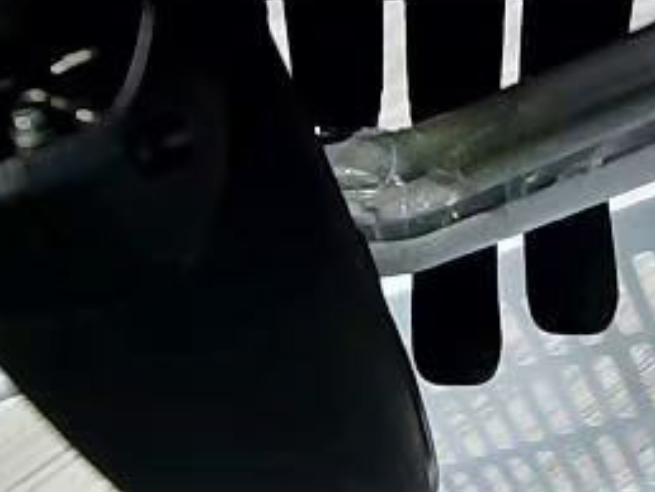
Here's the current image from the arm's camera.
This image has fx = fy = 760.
the spot at (x=143, y=462) depth value = 7.8 centimetres
camera depth of the spot at (x=255, y=488) = 8.3 centimetres
d(the spot at (x=143, y=462), the spot at (x=595, y=465)) = 31.5 centimetres
front-most of the spot at (x=595, y=465), the spot at (x=415, y=457) = the spot at (x=415, y=457)
measured depth of the spot at (x=270, y=437) = 7.8 centimetres
camera range to the spot at (x=140, y=292) = 6.3 centimetres
direct distance the spot at (x=140, y=292)–the spot at (x=255, y=488) = 3.0 centimetres
